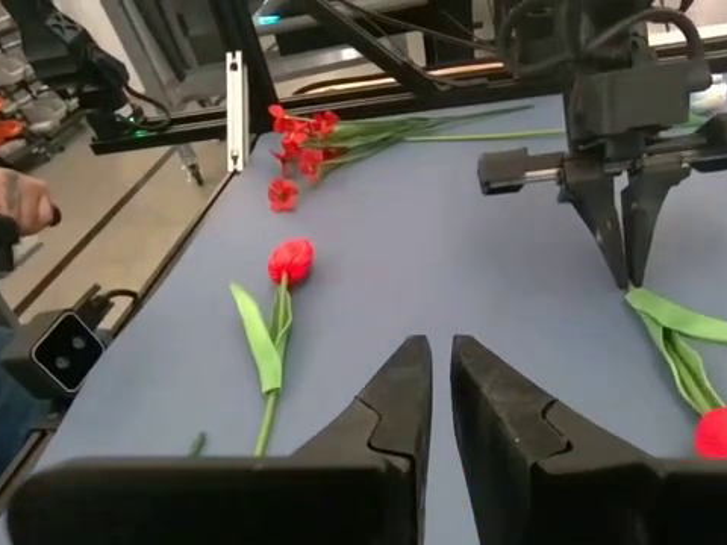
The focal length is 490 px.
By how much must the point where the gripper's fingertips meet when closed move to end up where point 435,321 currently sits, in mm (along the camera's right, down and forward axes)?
(31, 14, 220)

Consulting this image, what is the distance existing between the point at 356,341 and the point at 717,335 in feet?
0.711

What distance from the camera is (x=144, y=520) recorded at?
36mm

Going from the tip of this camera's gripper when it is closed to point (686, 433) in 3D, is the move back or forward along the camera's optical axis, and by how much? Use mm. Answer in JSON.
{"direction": "forward", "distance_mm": 120}

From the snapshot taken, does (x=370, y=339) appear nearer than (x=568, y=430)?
No

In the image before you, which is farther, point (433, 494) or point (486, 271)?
point (486, 271)

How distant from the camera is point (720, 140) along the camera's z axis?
278mm

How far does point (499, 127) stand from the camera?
0.536 meters

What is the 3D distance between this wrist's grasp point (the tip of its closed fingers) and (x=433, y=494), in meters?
0.158

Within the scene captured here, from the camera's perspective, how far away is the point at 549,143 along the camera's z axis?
48.6 cm

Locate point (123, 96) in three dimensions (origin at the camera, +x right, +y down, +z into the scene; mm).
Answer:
(-342, -252, 720)

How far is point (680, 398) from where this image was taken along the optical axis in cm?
24.4

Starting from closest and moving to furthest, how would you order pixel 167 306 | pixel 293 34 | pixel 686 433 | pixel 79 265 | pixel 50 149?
pixel 686 433, pixel 167 306, pixel 293 34, pixel 79 265, pixel 50 149

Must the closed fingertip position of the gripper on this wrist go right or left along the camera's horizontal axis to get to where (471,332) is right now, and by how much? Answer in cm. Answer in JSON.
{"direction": "right", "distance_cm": 5.3}

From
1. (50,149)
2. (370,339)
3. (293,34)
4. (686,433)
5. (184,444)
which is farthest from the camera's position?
(50,149)

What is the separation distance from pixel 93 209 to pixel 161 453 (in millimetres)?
2709

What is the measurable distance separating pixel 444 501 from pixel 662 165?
0.761ft

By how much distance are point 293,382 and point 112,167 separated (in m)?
3.222

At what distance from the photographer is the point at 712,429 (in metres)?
0.207

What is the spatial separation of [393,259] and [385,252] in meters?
0.013

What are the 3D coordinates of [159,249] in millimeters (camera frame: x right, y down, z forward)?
(-865, -100, 2148)

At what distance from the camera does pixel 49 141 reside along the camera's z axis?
342.5 cm

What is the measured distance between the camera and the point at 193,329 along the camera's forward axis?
15.02 inches

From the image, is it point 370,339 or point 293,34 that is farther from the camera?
point 293,34

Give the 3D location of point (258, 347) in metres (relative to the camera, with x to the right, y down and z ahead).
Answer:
(-0.069, 0.050, 0.329)

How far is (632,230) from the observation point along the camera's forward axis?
30.1cm

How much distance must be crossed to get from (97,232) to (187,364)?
2361 mm
